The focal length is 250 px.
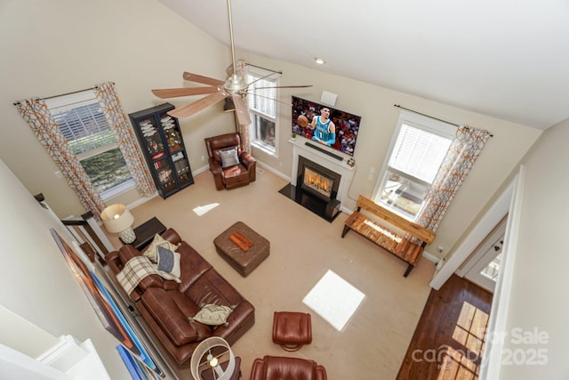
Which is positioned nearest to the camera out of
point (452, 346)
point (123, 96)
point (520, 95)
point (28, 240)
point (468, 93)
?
point (28, 240)

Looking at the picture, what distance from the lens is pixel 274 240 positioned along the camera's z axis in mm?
4969

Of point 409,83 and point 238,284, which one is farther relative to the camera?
point 238,284

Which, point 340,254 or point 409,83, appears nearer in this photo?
point 409,83

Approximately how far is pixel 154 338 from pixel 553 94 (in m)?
5.18

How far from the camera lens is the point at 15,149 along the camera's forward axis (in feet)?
12.2

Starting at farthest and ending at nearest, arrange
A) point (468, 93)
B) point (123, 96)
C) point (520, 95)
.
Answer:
point (123, 96)
point (468, 93)
point (520, 95)

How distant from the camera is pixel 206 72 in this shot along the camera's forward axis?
218 inches

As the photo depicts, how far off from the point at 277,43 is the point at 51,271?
3820 mm

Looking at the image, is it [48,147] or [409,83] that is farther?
[48,147]

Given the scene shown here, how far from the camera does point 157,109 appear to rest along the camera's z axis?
4887mm

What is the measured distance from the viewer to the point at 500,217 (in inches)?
128

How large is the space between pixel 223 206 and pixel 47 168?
9.86 ft

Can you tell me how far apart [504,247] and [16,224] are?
11.5ft

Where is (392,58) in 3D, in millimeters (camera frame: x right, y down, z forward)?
(1158, -1411, 2717)

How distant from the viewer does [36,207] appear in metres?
2.56

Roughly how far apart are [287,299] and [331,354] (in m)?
0.98

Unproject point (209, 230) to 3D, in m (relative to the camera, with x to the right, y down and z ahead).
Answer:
(-1.52, 0.81, 5.12)

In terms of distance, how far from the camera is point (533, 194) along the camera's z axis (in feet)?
6.98

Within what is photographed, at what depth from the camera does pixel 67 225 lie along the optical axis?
3592 millimetres

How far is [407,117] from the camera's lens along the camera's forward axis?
3863mm

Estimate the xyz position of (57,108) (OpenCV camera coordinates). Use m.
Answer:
(-3.48, -1.25, 3.89)

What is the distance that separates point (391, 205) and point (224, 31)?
14.5 ft
